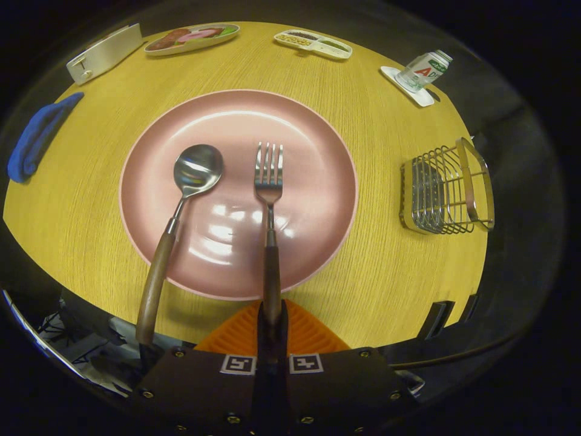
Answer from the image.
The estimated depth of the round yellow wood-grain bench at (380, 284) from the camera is 7.9 inches.
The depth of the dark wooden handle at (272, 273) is 5.1 inches.
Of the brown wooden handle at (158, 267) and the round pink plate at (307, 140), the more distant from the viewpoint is the round pink plate.
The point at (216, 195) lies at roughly 6.5 inches from the camera.
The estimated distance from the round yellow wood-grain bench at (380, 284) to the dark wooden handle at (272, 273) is 5.7 inches.
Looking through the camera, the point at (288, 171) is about 7.2 inches away.
